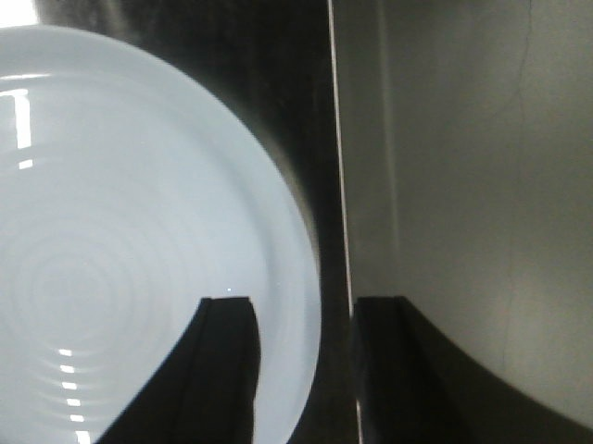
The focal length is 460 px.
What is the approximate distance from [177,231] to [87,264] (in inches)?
1.38

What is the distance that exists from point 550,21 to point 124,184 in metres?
0.91

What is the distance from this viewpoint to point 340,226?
16.3 cm

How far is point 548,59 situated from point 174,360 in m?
0.94

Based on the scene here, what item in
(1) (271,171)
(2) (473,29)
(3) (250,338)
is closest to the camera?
(3) (250,338)

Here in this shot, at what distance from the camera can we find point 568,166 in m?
0.86

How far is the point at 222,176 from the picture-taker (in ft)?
0.51

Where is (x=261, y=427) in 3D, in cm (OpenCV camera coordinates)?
(-1.1, 8.2, 17.1)

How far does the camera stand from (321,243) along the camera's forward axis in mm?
164

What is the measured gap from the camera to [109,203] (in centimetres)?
16.2

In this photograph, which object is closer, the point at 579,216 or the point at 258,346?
the point at 258,346

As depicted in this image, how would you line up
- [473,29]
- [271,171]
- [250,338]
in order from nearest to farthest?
[250,338] < [271,171] < [473,29]

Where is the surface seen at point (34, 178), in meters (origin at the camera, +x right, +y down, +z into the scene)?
(-0.089, -0.010, 0.161)

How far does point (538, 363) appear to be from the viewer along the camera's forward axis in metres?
0.93

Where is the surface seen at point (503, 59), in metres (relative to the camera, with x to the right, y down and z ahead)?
(0.385, -0.268, 0.839)

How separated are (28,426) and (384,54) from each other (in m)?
0.82

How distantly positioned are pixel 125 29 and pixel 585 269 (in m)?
0.73

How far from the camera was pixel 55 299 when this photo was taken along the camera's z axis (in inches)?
6.65

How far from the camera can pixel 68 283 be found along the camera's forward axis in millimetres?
168

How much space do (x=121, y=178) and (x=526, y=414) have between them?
139 mm

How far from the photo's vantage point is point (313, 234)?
16.3 centimetres

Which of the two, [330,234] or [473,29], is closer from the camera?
[330,234]

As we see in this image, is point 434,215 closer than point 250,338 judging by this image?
No
